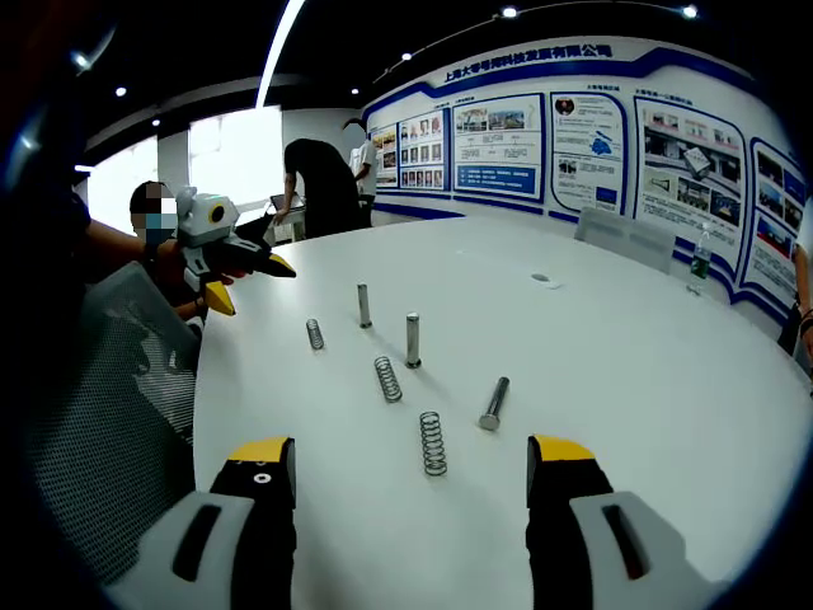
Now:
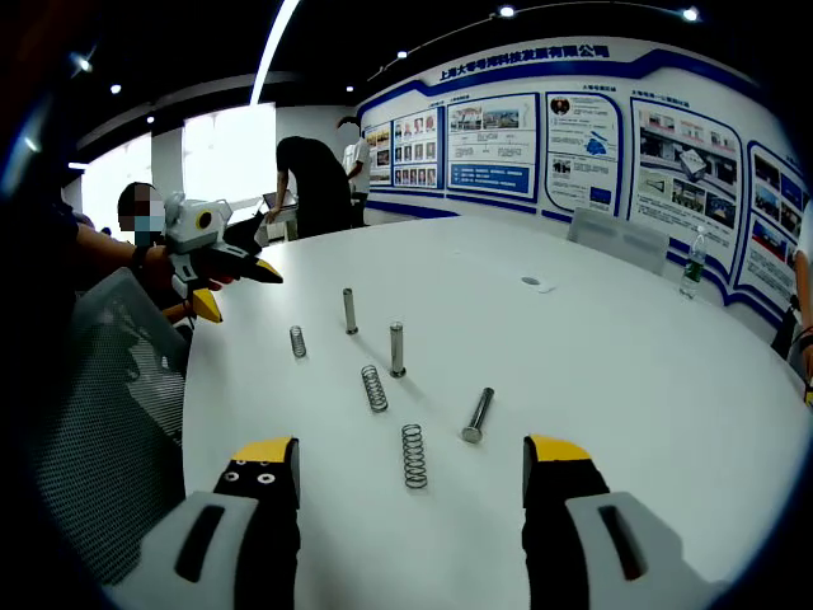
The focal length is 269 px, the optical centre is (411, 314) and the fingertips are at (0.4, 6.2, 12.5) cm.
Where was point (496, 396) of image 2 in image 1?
[511, 385]
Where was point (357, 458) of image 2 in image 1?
[373, 446]
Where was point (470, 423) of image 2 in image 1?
[487, 411]
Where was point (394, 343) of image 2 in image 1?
[410, 334]
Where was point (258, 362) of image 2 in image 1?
[272, 355]
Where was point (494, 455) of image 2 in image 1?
[511, 443]
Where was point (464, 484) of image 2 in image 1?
[482, 472]
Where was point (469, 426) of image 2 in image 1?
[486, 413]
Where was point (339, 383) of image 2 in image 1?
[354, 374]
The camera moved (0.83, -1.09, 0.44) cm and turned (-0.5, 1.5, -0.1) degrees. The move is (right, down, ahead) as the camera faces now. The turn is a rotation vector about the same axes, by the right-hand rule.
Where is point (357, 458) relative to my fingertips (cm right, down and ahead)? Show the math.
Match in image 1: (373, 446)
Lens distortion: too large to triangulate
Depth ≈ 18.4 cm
Right of the camera ≈ -4.2 cm
Down from the camera ≈ 11.1 cm
Offset = (right, down, depth) − fingertips = (-4.2, 11.1, 18.4) − (0.4, 6.2, 12.5) = (-4.6, 4.9, 5.9) cm
Between the fingers? no
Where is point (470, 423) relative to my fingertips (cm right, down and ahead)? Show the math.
Match in image 1: (487, 411)
Lens distortion: too large to triangulate
Depth ≈ 20.6 cm
Right of the camera ≈ 4.9 cm
Down from the camera ≈ 9.0 cm
Offset = (right, down, depth) − fingertips = (4.9, 9.0, 20.6) − (0.4, 6.2, 12.5) = (4.5, 2.8, 8.1) cm
Between the fingers? no
